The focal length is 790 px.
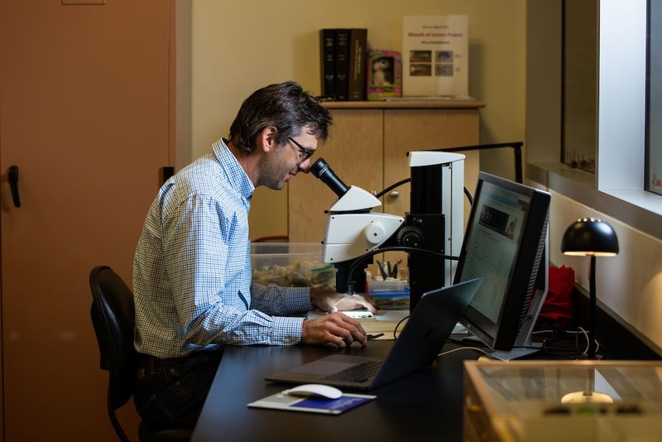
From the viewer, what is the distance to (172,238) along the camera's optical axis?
77.1 inches

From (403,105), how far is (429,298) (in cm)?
206

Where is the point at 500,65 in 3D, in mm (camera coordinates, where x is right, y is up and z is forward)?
(810, 742, 3787)

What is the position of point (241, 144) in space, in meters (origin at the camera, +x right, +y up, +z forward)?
(-0.26, 0.22, 2.28)

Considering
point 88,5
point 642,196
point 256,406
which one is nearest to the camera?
point 256,406

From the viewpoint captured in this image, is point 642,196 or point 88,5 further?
point 88,5

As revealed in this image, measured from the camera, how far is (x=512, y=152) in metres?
3.77

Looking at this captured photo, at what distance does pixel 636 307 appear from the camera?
1.85 metres

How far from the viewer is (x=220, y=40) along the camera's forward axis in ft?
12.5

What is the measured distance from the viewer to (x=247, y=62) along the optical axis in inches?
150

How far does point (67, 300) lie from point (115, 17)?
121cm

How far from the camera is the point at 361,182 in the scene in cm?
345

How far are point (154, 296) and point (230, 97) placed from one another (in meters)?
1.89

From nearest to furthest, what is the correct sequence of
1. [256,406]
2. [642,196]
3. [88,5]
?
[256,406] < [642,196] < [88,5]

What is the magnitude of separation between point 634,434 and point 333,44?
303 cm

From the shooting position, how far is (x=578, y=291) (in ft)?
7.35

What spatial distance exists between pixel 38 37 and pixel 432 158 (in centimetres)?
198

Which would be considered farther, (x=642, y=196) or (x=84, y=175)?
(x=84, y=175)

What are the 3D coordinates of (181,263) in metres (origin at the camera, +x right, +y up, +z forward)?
(-0.36, -0.10, 1.91)

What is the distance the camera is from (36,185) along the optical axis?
3352 millimetres

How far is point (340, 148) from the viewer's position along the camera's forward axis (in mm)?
3451

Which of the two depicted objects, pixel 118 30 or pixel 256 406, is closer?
pixel 256 406

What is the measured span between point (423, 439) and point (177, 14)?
8.45 ft
